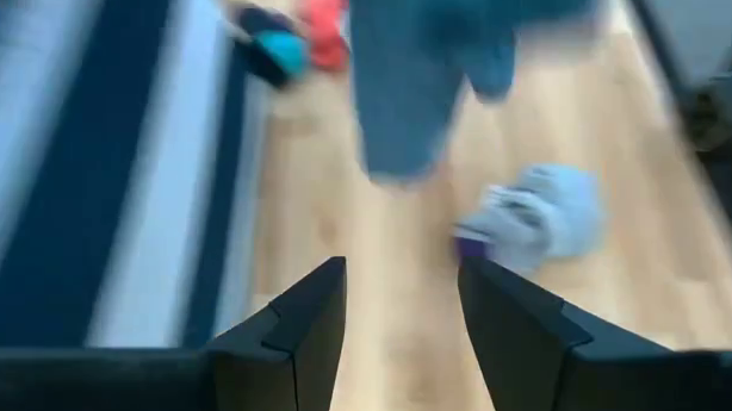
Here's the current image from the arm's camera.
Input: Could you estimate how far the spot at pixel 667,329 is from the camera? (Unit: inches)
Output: 11 inches
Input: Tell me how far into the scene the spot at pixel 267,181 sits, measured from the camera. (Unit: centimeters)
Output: 40 centimeters
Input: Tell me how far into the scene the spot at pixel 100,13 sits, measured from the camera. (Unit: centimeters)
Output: 21 centimeters
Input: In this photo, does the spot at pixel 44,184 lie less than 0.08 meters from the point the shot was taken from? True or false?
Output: false
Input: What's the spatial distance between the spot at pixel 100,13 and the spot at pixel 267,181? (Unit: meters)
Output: 0.21 meters
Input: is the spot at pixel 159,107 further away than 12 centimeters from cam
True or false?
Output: true
